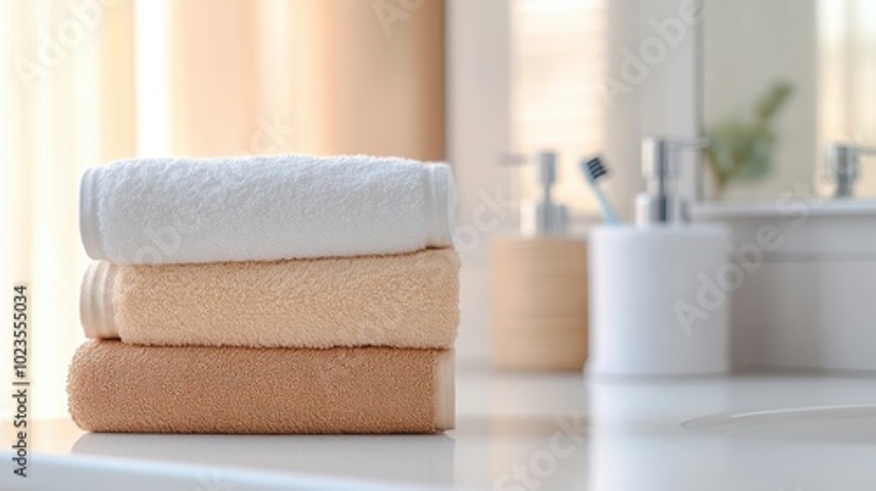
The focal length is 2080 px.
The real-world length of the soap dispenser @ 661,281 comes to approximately 0.6 feet.
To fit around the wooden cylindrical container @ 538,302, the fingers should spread 0.3 feet.
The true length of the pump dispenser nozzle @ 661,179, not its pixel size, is 0.2 feet.
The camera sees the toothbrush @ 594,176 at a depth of 5.8 feet.
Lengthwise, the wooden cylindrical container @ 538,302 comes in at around 0.4 feet.
